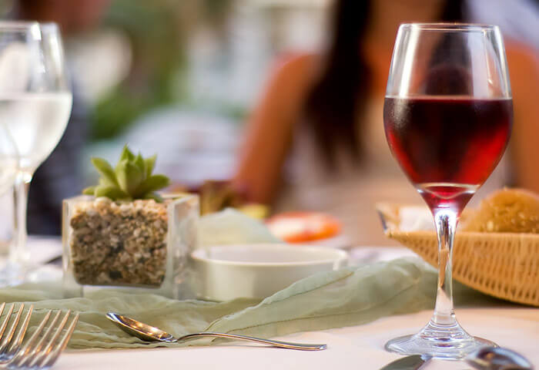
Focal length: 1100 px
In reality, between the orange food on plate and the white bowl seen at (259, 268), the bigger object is the white bowl.
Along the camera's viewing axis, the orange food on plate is 1074 mm out.
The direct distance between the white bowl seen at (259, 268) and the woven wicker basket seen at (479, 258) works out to 161 mm.
